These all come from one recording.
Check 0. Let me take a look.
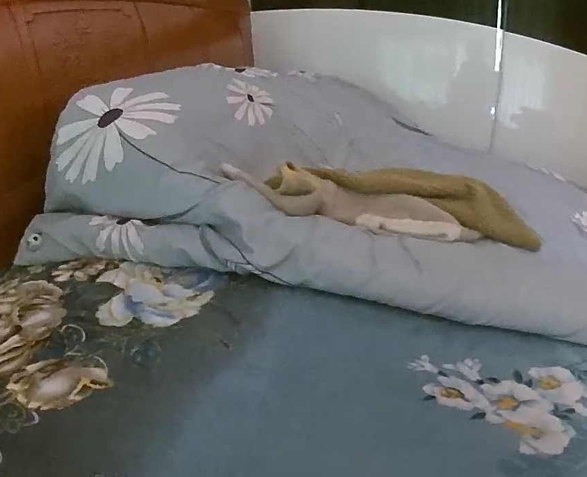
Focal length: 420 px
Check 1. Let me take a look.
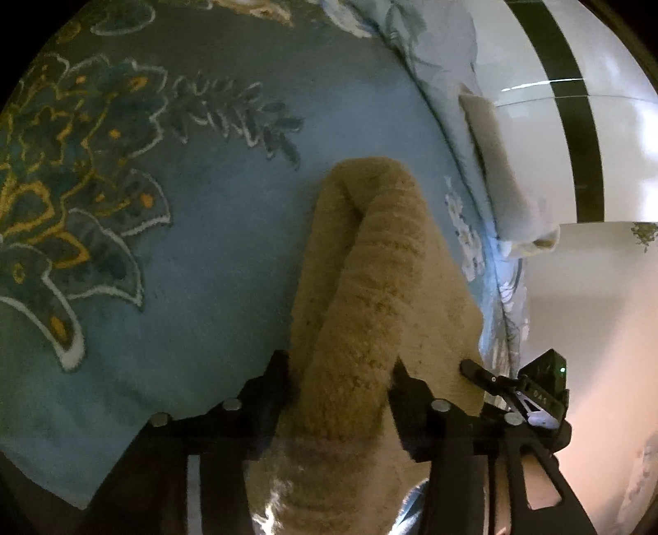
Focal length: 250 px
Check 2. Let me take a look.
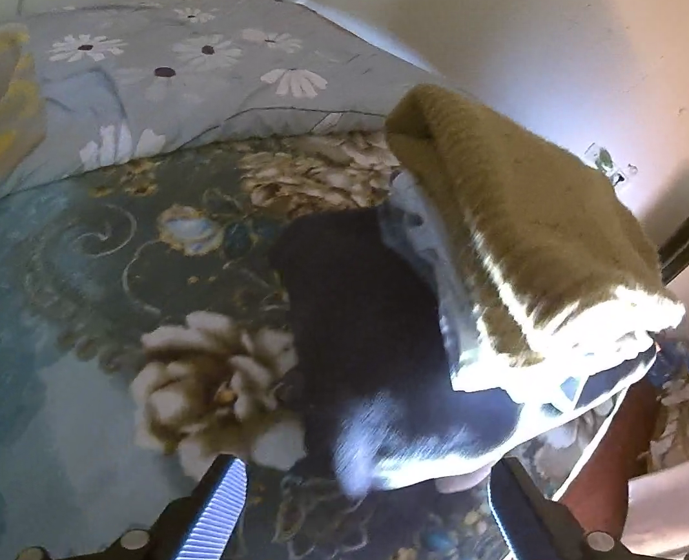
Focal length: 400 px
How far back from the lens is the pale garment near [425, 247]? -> 0.24 meters
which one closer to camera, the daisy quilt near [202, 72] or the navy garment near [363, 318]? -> The navy garment
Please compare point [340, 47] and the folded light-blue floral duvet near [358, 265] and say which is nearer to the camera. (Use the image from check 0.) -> The folded light-blue floral duvet near [358, 265]
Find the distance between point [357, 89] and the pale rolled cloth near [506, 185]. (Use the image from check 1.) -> 0.38 meters
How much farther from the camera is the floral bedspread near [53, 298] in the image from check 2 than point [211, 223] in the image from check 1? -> 0.20 meters
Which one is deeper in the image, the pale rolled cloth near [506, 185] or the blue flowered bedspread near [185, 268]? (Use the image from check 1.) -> The pale rolled cloth
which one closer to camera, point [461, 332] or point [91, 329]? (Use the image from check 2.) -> Point [461, 332]
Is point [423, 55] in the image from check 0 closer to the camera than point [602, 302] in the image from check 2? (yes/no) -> No
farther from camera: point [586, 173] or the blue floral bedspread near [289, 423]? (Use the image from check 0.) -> Point [586, 173]
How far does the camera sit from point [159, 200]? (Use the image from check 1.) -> 0.09 meters
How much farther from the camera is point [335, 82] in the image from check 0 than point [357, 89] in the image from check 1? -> 1.16 meters
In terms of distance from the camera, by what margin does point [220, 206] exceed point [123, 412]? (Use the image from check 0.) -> 0.23 meters
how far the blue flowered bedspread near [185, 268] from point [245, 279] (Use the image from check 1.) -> 0.03 meters
